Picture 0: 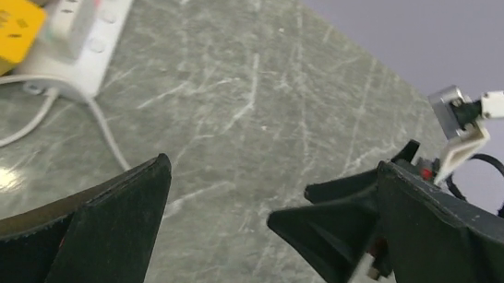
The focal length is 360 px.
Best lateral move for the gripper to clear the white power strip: right.
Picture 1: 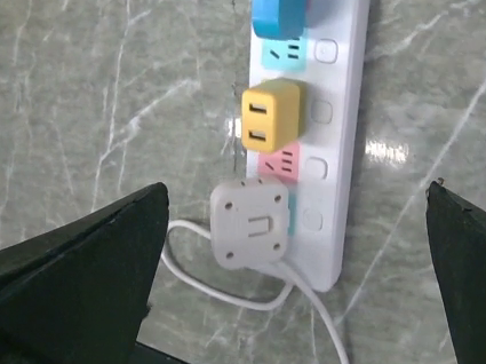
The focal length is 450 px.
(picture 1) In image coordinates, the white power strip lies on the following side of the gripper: right.
